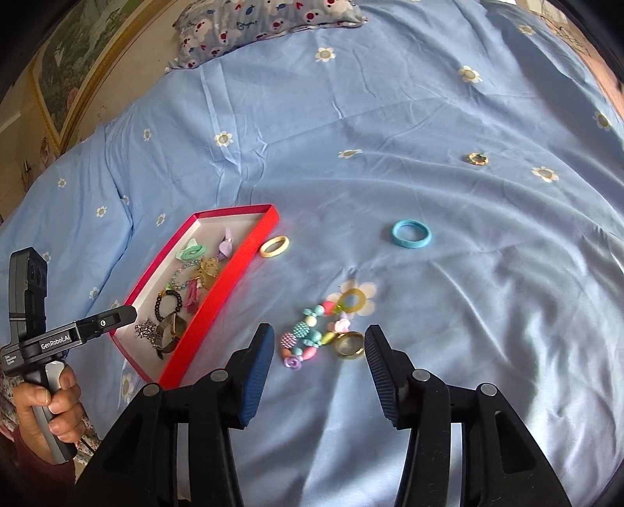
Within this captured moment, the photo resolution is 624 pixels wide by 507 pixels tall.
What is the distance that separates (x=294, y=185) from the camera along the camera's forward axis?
1.245ft

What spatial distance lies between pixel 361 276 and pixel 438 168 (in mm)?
185

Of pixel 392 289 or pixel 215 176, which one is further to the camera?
pixel 215 176

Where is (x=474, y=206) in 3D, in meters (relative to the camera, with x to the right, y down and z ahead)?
(0.160, -0.063, 0.200)

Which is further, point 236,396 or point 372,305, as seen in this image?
point 372,305

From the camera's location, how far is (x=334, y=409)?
0.440 ft

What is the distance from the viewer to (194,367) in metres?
0.21

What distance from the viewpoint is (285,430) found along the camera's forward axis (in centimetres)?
13.1

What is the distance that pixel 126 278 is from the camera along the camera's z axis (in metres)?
0.49

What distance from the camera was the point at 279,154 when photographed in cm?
48.9

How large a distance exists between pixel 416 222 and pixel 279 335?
0.562ft

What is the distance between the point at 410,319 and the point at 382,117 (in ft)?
1.34

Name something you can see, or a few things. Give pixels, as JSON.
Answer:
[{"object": "bead bracelet", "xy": [308, 335]}, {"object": "gold ring", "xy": [348, 344]}]

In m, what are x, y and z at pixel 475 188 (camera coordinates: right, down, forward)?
(0.179, -0.090, 0.219)

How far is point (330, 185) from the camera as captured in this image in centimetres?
32.7

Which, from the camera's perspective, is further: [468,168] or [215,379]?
[468,168]

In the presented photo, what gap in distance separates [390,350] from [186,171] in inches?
27.00

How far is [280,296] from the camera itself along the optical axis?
9.36 inches
